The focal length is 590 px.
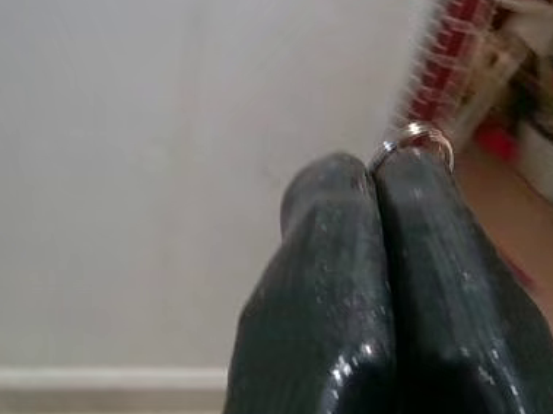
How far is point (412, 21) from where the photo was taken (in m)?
0.806

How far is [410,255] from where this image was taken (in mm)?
68

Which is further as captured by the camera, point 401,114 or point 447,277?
point 401,114

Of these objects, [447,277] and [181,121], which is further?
[181,121]

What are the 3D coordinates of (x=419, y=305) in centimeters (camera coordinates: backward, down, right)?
(-6.3, 1.0, 1.5)

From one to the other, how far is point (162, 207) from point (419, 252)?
830 millimetres

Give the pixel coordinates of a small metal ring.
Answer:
[413,140]

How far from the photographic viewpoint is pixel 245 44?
0.783 metres

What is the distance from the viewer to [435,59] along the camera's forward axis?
0.806m

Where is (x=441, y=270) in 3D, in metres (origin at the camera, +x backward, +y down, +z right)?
(-0.065, 0.007, 0.018)

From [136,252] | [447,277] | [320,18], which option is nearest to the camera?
[447,277]

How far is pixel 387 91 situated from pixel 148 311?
0.497 meters

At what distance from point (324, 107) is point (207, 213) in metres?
0.234

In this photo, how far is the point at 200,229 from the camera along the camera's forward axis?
2.969 ft

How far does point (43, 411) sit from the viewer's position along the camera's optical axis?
38.82 inches

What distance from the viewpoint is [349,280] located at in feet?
0.209

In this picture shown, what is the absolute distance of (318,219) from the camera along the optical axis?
0.240ft

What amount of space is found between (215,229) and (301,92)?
245mm
